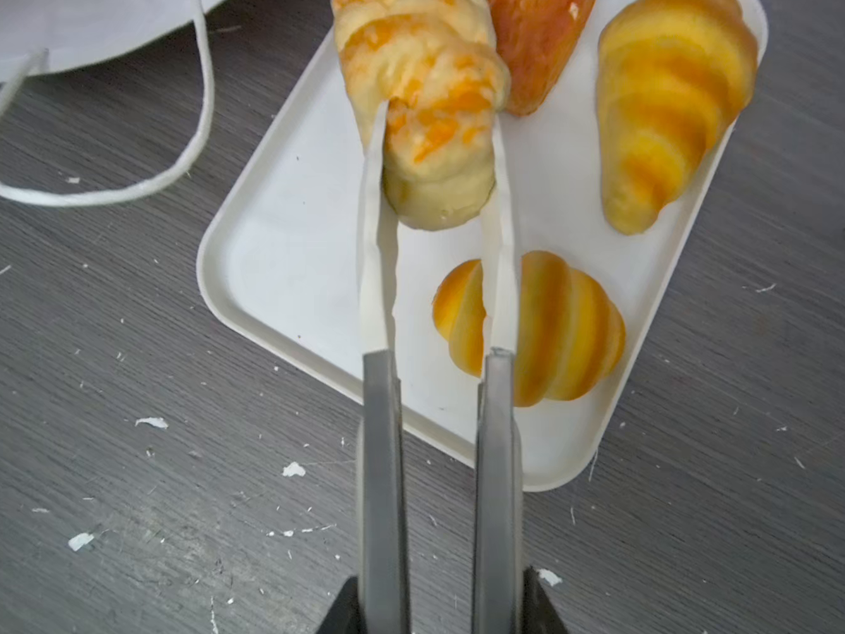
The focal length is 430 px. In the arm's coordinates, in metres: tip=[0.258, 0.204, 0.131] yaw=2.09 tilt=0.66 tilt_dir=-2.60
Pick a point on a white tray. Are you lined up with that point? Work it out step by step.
White tray: at (282, 261)
Spot straight below the gripper: (441, 511)
Error right in the picture: about -0.085 m
Error up in the picture: about 0.121 m
Picture right, in the arm's axes = (cos(yaw), sin(yaw)) = (cos(2.09), sin(2.09)) = (-0.496, 0.868)
Picture up, in the arm's axes = (-sin(yaw), cos(yaw)) = (-0.868, -0.496)
Move = error right * picture right + error up * picture up = -0.085 * (-0.496, 0.868) + 0.121 * (-0.868, -0.496) = (-0.063, -0.134) m
New position = tip + move = (0.258, 0.204) + (-0.063, -0.134) = (0.195, 0.070) m
Distance to move = sqrt((-0.063)^2 + (-0.134)^2) = 0.148 m
Lined up (within 0.02 m)? 0.148 >= 0.02, so no
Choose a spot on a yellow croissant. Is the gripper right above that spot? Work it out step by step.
Yellow croissant: at (668, 97)
Spot straight below the gripper: (441, 511)
Error right in the picture: about 0.111 m
Error up in the picture: about 0.186 m
Picture right, in the arm's axes = (cos(yaw), sin(yaw)) = (cos(2.09), sin(2.09)) = (-0.496, 0.868)
Picture up, in the arm's axes = (-sin(yaw), cos(yaw)) = (-0.868, -0.496)
Move = error right * picture right + error up * picture up = 0.111 * (-0.496, 0.868) + 0.186 * (-0.868, -0.496) = (-0.217, 0.004) m
New position = tip + move = (0.258, 0.204) + (-0.217, 0.004) = (0.041, 0.208) m
Distance to move = sqrt((-0.217)^2 + 0.004^2) = 0.217 m
Lined up (within 0.02 m)? 0.217 >= 0.02, so no
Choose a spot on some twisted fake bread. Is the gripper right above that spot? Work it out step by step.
Twisted fake bread: at (433, 103)
Spot straight below the gripper: (441, 511)
Error right in the picture: about -0.001 m
Error up in the picture: about 0.129 m
Picture right, in the arm's axes = (cos(yaw), sin(yaw)) = (cos(2.09), sin(2.09)) = (-0.496, 0.868)
Picture up, in the arm's axes = (-sin(yaw), cos(yaw)) = (-0.868, -0.496)
Move = error right * picture right + error up * picture up = -0.001 * (-0.496, 0.868) + 0.129 * (-0.868, -0.496) = (-0.111, -0.065) m
New position = tip + move = (0.258, 0.204) + (-0.111, -0.065) = (0.147, 0.139) m
Distance to move = sqrt((-0.111)^2 + (-0.065)^2) = 0.129 m
Lined up (within 0.02 m)? 0.129 >= 0.02, so no
